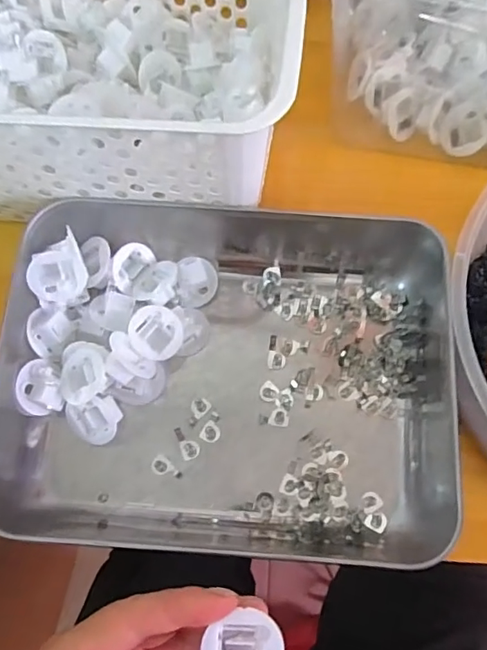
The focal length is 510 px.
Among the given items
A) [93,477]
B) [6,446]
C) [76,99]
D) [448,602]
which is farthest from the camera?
[448,602]

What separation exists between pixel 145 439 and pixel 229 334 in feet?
0.28

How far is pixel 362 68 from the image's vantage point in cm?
38.5

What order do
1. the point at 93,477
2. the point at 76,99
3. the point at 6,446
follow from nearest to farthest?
the point at 6,446 → the point at 93,477 → the point at 76,99

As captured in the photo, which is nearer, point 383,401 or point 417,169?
point 383,401

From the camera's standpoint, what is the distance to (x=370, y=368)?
0.32 m

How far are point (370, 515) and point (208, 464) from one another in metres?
0.10

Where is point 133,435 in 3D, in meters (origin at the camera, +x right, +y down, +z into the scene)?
(-0.067, 0.071, 0.312)

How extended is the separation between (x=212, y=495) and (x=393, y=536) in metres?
0.11

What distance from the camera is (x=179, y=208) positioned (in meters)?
0.33

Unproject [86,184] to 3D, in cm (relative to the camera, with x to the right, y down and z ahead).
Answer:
(-8.9, -7.6, 31.0)

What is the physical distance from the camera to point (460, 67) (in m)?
0.38

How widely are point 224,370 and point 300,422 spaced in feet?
0.19

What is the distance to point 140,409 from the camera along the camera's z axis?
1.044 ft

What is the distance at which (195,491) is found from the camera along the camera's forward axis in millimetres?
294

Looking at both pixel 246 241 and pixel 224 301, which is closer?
pixel 246 241

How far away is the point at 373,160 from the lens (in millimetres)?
393

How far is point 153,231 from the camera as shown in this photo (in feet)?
1.15

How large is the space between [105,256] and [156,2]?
0.20 m

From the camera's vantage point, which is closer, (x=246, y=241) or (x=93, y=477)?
(x=93, y=477)

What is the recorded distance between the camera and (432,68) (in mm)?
381

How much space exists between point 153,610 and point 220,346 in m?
0.17

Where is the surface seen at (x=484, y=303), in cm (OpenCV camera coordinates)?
(15.2, -1.0, 32.3)
